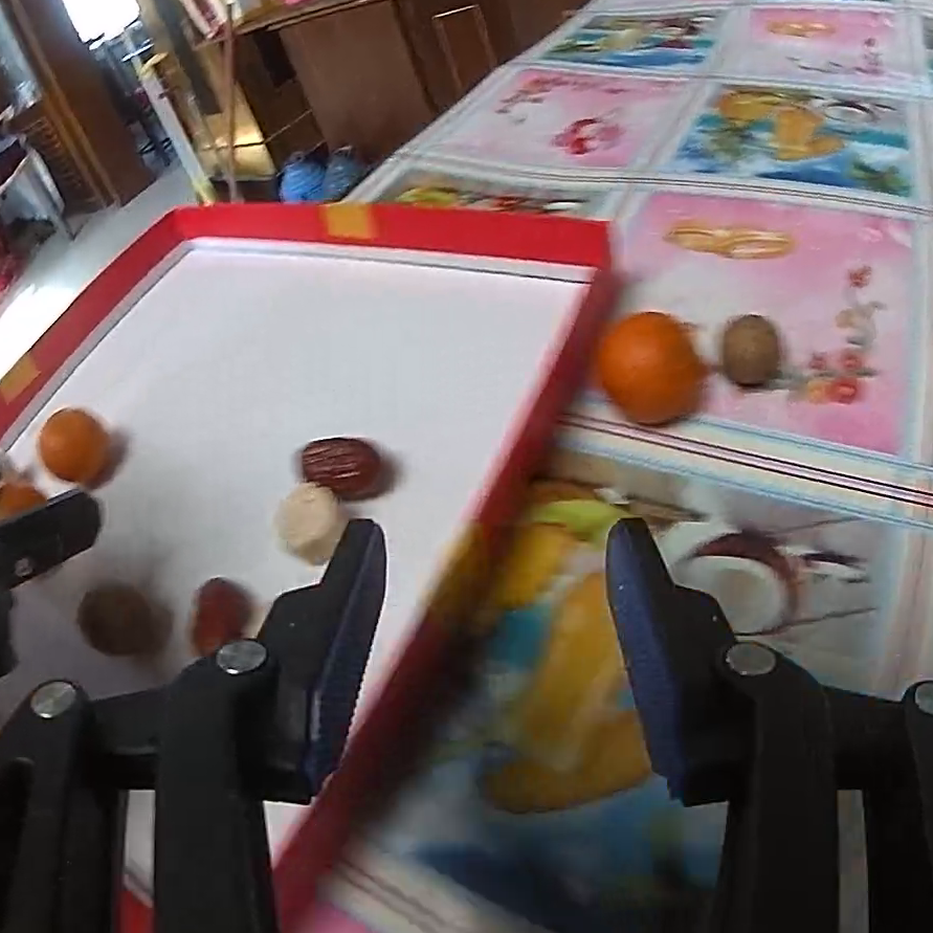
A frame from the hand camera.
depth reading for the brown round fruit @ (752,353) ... 0.18 m
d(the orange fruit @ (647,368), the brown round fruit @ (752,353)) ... 0.04 m
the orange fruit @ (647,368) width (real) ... 0.03 m
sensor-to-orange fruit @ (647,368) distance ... 0.18 m
